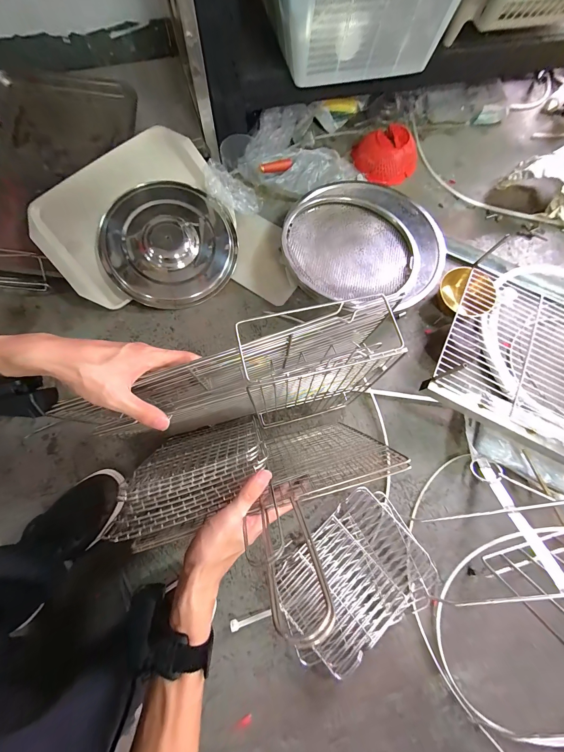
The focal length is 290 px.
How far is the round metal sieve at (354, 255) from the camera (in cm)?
70.9
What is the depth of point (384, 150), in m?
0.771
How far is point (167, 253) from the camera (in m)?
0.647
